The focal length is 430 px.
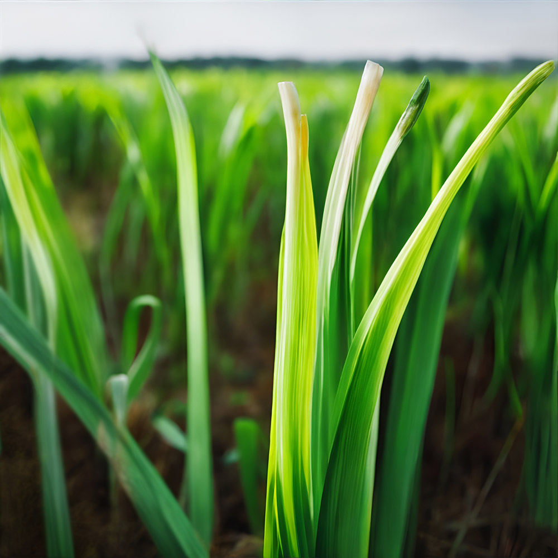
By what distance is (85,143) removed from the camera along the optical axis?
1010mm

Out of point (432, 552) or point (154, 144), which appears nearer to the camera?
point (432, 552)

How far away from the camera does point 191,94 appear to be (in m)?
0.98

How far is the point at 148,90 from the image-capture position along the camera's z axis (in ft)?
3.59

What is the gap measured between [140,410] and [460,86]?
2.74 ft

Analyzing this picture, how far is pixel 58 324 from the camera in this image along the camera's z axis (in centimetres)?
34

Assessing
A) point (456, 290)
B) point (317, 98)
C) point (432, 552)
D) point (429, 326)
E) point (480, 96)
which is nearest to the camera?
point (429, 326)

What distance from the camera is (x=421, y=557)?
0.33m

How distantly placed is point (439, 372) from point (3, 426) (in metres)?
0.50

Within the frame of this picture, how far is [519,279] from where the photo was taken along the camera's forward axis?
38 cm

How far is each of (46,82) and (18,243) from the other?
3.33ft

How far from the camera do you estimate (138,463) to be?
0.29 metres

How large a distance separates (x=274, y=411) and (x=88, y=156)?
988 mm

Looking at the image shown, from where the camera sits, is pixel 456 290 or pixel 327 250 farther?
pixel 456 290

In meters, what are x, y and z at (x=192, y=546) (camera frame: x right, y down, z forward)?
(-0.06, 0.18, 0.29)

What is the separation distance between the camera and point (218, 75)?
5.77 ft

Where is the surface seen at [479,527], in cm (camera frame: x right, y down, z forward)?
(17, 21, 37)

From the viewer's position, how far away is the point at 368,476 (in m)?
0.25

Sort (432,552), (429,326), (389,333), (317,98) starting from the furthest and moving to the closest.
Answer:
1. (317,98)
2. (432,552)
3. (429,326)
4. (389,333)

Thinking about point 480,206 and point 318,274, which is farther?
point 480,206

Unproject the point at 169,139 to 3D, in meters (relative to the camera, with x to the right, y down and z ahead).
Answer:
(-0.18, -0.23, 0.69)

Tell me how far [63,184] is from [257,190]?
46 cm

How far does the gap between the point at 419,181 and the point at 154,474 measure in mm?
333
